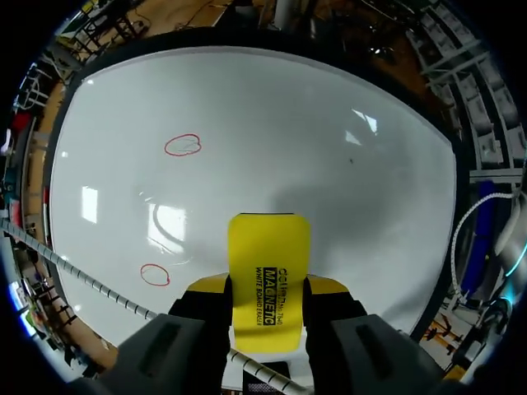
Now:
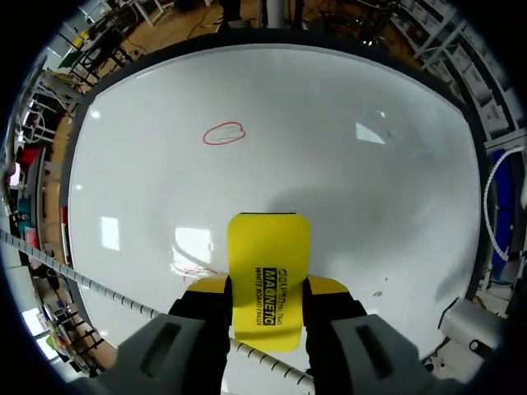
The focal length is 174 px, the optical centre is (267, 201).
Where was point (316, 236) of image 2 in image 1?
hidden
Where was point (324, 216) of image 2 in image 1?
hidden
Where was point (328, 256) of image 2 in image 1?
hidden
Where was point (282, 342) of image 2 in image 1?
moved
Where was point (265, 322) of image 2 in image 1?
moved
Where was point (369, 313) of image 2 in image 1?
hidden
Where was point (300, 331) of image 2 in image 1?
on the gripper
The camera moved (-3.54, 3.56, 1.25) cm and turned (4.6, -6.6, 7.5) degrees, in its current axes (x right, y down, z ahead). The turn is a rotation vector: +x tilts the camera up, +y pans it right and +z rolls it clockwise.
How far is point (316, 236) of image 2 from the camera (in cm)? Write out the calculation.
Same point in image 1: hidden, so can't triangulate
Estimated depth: about 16.0 cm
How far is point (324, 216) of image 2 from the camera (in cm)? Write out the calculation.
Same point in image 1: hidden, so can't triangulate
Estimated depth: about 16.0 cm
